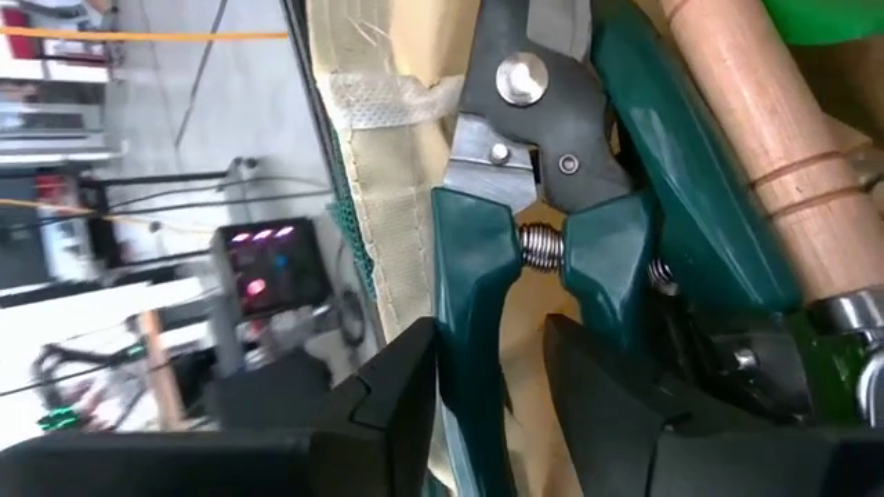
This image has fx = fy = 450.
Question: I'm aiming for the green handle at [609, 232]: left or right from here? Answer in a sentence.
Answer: To bring the tool in line with the green handle at [609, 232], nudge it right.

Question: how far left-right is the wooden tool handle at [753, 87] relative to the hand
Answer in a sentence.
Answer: The arm's lateral step to align the jaws with the wooden tool handle at [753, 87] is 1.7 inches right.

